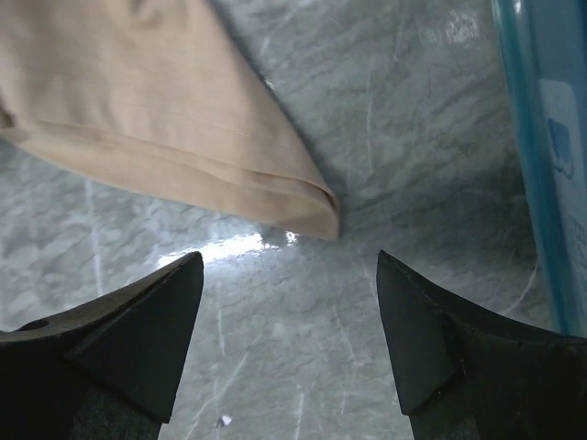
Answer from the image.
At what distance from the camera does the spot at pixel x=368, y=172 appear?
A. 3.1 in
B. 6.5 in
B. 6.5 in
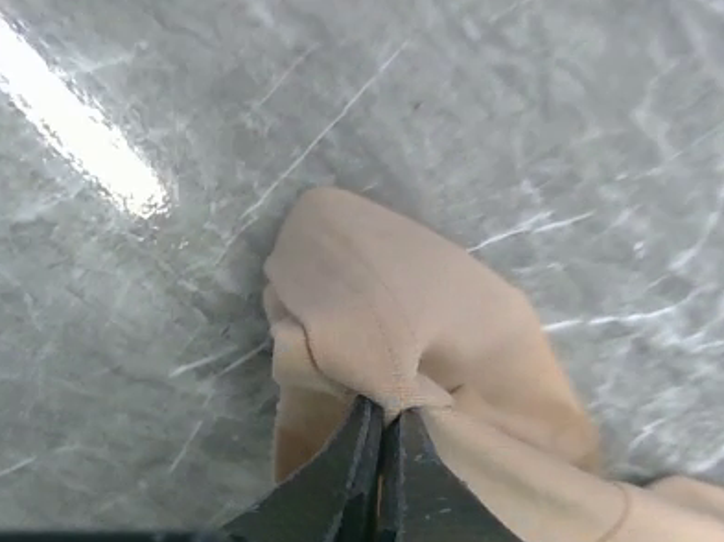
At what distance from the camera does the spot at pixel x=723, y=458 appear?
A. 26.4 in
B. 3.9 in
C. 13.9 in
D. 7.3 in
C. 13.9 in
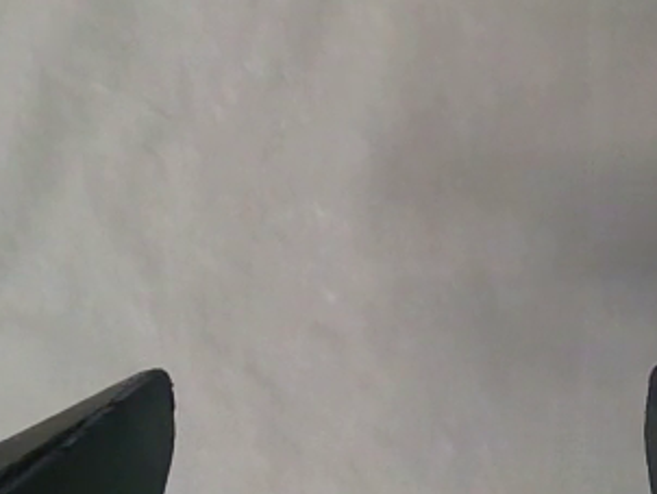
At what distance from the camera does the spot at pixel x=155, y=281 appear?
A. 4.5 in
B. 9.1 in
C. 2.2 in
B. 9.1 in
